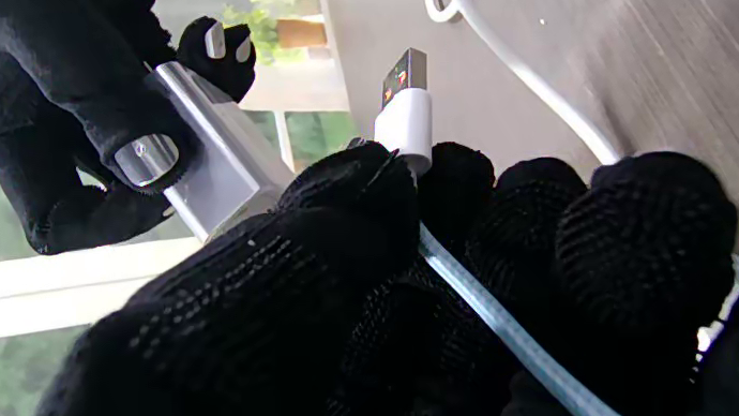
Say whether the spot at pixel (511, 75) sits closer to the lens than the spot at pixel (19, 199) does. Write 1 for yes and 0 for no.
0
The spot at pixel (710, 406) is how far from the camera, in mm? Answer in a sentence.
Measured from the camera, the spot at pixel (710, 406) is 62 mm away.
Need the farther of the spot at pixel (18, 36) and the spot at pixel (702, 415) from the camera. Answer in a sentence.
Between the spot at pixel (18, 36) and the spot at pixel (702, 415), the object deeper in the scene is the spot at pixel (18, 36).
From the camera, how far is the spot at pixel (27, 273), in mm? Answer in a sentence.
The distance from the camera to the spot at pixel (27, 273) is 585 mm.
